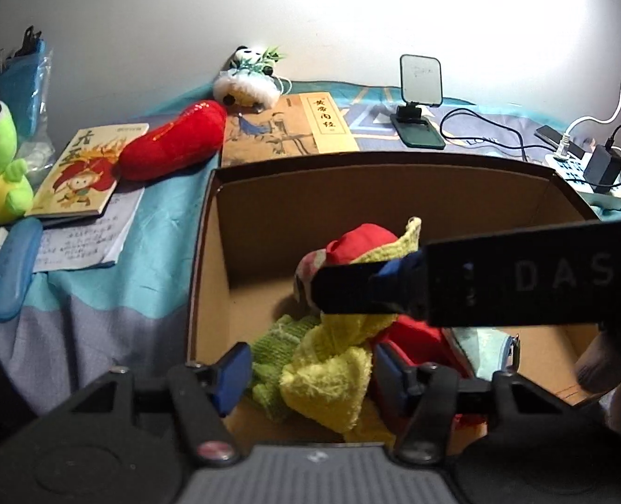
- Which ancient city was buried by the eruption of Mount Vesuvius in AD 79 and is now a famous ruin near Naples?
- Pompeii
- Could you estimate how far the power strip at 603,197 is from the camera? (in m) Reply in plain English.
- About 0.393m from the camera.
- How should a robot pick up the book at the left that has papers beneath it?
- Grip it firmly by its edges and lift it slowly so the papers underneath aren't dragged or creased.
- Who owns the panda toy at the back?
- The photo can't show who owns it.
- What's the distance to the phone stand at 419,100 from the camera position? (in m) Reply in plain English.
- Somewhere near 0.475m.
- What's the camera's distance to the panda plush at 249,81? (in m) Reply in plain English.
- It's about 0.475m away.
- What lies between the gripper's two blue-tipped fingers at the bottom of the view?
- Soft yellow and green fabric items
